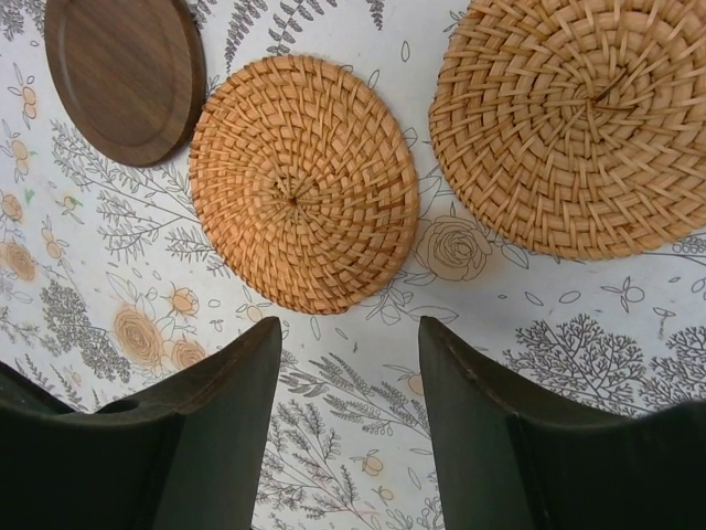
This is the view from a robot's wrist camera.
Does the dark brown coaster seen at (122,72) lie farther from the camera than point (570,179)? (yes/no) Yes.
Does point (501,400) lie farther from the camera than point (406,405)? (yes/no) No.
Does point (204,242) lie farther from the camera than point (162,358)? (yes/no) No.
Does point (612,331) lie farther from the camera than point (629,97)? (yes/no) Yes.
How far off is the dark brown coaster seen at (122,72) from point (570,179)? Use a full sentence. The distance of point (570,179) from the dark brown coaster seen at (122,72) is about 0.190 m.
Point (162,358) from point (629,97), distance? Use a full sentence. The distance of point (162,358) from point (629,97) is about 0.264 m.
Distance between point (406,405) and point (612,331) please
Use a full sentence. The segment joining point (406,405) and point (612,331) has a length of 0.094 m.
